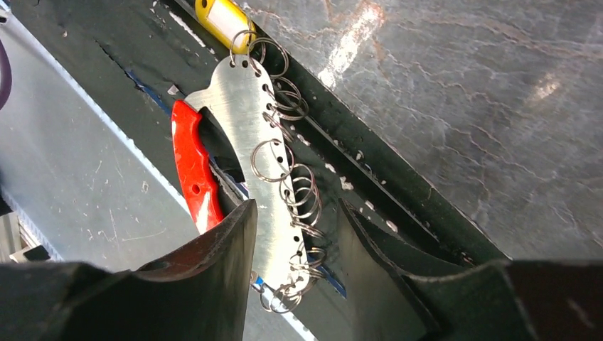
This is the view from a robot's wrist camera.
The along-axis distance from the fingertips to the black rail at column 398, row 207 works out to 0.010 m.
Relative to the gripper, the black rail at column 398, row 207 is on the right.
